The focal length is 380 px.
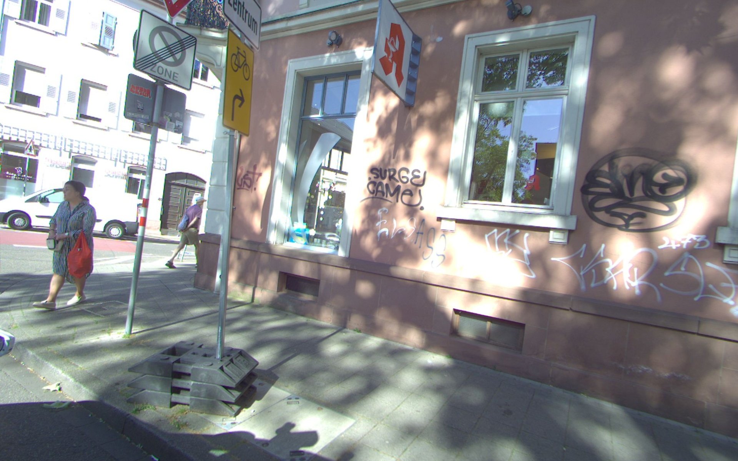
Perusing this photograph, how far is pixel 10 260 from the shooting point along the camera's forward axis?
323 inches

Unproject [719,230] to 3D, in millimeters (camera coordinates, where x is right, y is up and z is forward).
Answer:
(2997, 86, 3262)

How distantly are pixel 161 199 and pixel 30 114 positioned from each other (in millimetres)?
6505

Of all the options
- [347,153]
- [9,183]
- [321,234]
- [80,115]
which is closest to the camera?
[321,234]

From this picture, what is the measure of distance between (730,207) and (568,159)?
4.41 feet

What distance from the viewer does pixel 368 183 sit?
506 cm

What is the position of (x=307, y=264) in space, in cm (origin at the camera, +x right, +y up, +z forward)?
(-90, -33, 543)

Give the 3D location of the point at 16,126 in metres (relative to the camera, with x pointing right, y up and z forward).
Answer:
(-16.40, 5.07, 17.55)

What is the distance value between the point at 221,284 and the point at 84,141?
1846cm

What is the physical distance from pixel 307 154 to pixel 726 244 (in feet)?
17.4

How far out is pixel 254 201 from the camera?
6.25m

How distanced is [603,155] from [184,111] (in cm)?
438

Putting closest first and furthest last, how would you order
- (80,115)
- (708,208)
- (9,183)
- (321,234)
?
(708,208) < (321,234) < (9,183) < (80,115)

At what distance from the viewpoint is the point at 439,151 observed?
4.60 metres

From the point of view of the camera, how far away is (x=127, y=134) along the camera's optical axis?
792 inches

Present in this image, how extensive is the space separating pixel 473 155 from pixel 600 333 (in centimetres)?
229

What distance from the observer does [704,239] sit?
11.0ft

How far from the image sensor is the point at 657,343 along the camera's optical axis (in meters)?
3.41

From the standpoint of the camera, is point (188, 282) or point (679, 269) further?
point (188, 282)

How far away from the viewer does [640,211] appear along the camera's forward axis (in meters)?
3.53

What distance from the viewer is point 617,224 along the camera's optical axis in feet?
11.9

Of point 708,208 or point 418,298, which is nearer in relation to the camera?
point 708,208
